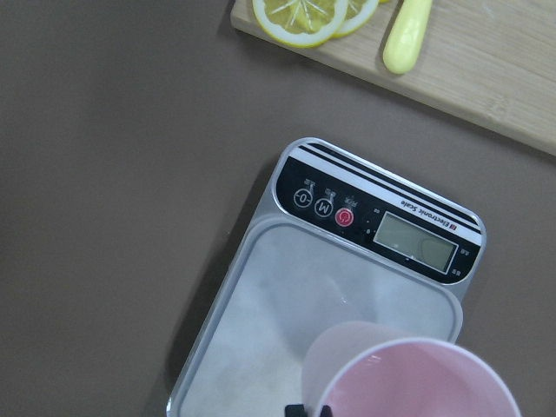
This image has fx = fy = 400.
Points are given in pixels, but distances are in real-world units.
Prompt: Compute the norm of the vector from point <159, 31> to point <114, 163>. Round it.
Response: 9 cm.

Prompt: Compute the norm of the vector from point <105, 177> to point <301, 248>. Round it.
Response: 13 cm.

Prompt: Compute the norm of the vector from point <421, 396> to point <273, 83>. Round it.
Response: 20 cm.

